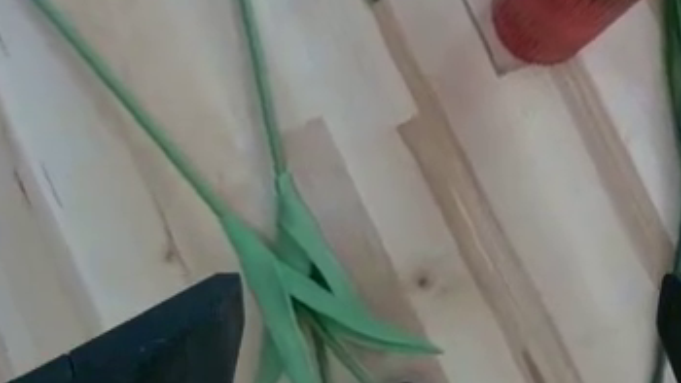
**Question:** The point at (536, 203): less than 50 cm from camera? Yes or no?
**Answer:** Yes.

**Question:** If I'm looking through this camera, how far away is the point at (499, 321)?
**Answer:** The depth is 30.1 cm.

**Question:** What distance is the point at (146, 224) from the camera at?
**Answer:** Roughly 31.0 cm.

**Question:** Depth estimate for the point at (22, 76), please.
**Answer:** It's roughly 31.6 cm from the lens.

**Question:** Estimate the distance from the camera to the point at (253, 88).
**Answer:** About 31.3 cm from the camera.

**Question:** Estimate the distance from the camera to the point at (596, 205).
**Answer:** The camera is 30.3 cm from the point at (596, 205).

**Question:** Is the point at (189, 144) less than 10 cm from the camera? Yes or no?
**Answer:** No.

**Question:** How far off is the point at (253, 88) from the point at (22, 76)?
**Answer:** approx 10.9 cm

